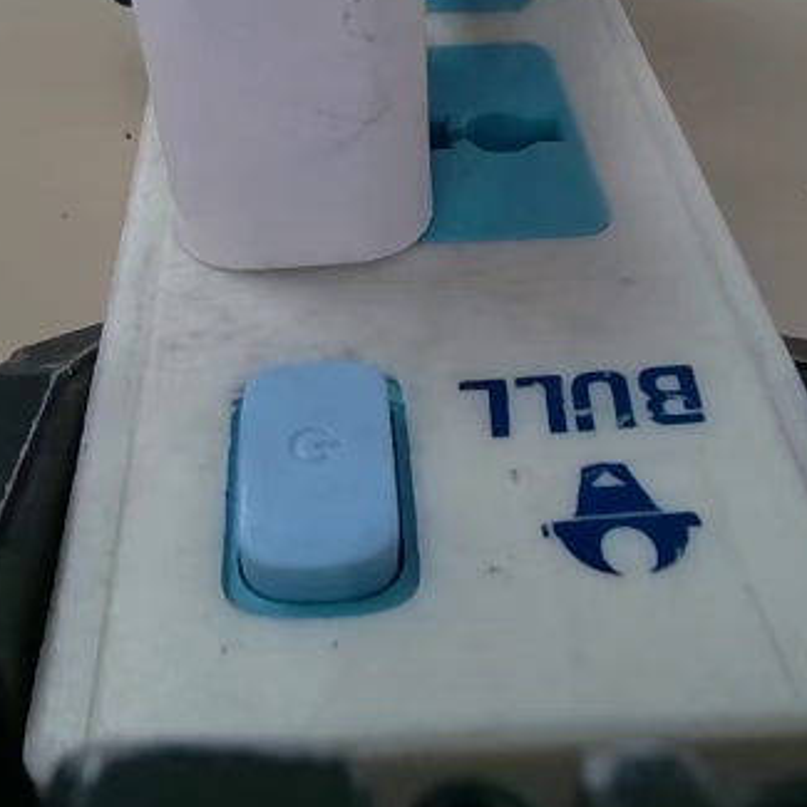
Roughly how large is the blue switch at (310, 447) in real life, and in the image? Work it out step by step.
Physical size ~ 1.6 cm
Edge pixels: (303, 363), (323, 600)
Size in pixels = sqrt((323 - 303)**2 + (600 - 363)**2) = 238 px
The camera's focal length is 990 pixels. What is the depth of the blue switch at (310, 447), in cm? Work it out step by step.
Distance = focal length * physical size / size in pixels = 990 * 1.6 / 238 = 6.7 cm
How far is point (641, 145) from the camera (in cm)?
9.3
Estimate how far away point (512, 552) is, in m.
0.065
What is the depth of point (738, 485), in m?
0.067
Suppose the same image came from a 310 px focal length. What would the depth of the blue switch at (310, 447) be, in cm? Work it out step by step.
Distance = focal length * physical size / size in pixels = 310 * 1.6 / 238 = 2.1 cm
